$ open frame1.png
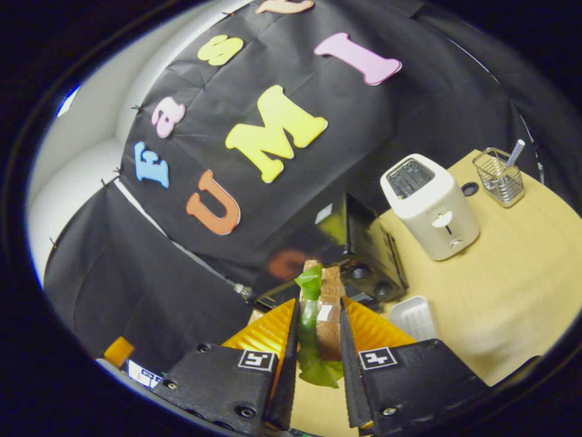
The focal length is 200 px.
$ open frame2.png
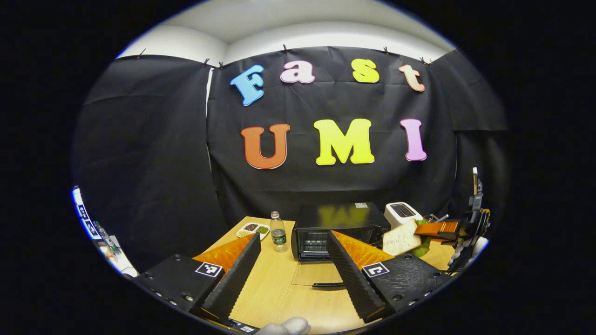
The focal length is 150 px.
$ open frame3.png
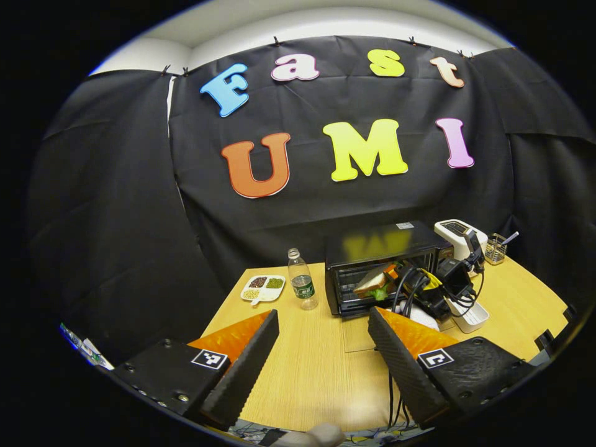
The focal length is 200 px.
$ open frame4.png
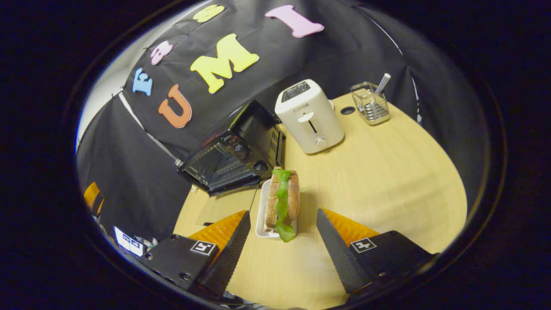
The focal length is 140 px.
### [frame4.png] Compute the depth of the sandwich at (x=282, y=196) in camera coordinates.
about 6.0 in

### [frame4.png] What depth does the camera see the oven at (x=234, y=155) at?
about 11.5 in

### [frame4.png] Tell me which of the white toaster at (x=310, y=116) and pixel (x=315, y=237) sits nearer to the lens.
pixel (x=315, y=237)

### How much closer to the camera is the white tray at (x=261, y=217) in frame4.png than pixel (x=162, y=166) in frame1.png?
24.7 in

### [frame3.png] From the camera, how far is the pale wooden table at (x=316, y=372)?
about 12.1 in

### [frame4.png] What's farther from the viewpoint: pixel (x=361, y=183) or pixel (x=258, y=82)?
pixel (x=258, y=82)

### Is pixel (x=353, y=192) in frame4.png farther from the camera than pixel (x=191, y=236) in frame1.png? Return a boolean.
false

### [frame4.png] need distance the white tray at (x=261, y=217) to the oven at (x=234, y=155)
about 6.2 in

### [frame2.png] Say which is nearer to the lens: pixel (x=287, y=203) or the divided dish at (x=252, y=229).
the divided dish at (x=252, y=229)

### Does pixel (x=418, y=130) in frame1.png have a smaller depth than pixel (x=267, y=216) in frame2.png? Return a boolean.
true

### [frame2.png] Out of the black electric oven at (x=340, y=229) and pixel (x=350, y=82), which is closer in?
the black electric oven at (x=340, y=229)

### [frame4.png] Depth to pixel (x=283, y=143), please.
about 18.0 in

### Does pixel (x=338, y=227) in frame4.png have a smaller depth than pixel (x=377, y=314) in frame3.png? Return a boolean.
true

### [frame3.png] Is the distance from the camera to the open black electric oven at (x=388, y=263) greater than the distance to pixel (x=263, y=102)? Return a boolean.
false

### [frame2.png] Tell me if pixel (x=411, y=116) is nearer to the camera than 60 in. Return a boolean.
true

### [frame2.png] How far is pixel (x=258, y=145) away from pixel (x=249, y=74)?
about 22.7 in

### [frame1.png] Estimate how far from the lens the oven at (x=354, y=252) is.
about 10.5 in

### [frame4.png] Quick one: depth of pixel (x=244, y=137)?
about 10.8 in

